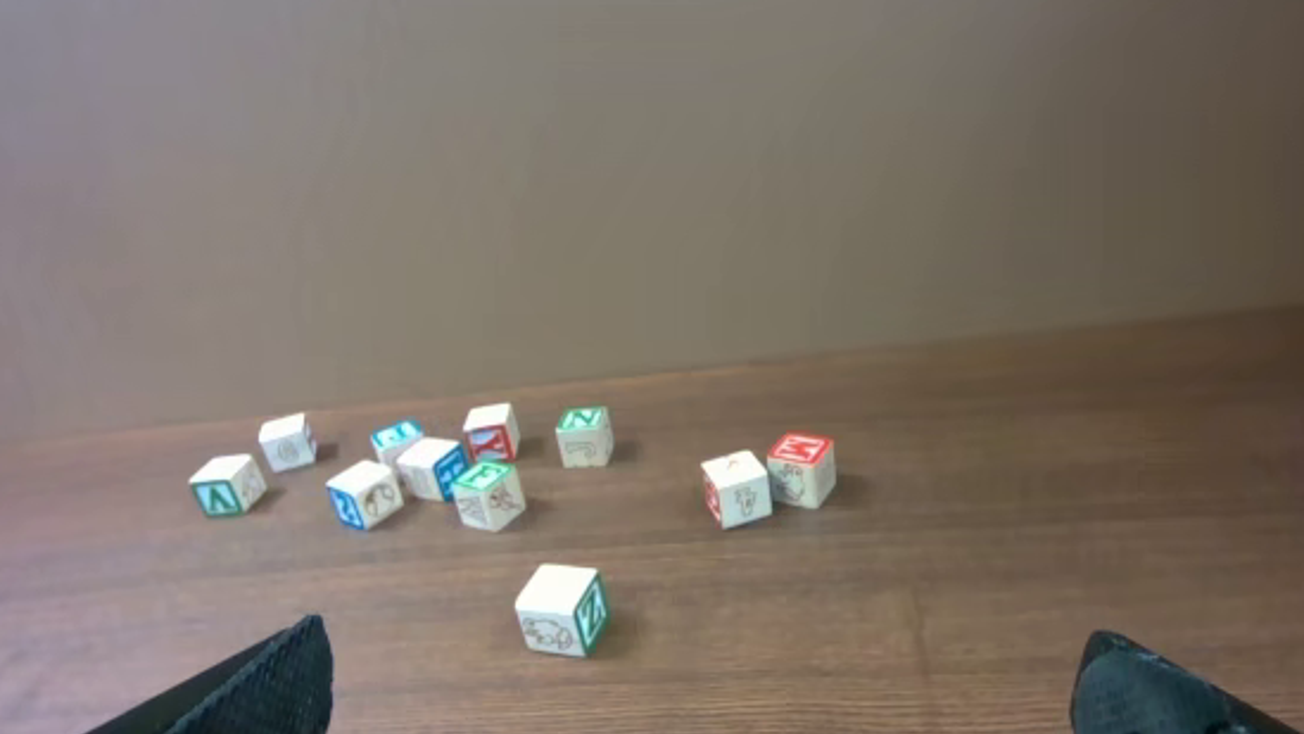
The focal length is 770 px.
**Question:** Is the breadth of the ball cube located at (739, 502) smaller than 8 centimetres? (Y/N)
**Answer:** Y

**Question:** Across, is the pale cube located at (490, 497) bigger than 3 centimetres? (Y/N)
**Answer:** Y

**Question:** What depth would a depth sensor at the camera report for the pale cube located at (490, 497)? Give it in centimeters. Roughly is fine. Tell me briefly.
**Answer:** Around 45 centimetres.

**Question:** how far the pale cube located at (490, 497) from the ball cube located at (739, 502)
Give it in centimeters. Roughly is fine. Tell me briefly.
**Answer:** 15 centimetres or so.

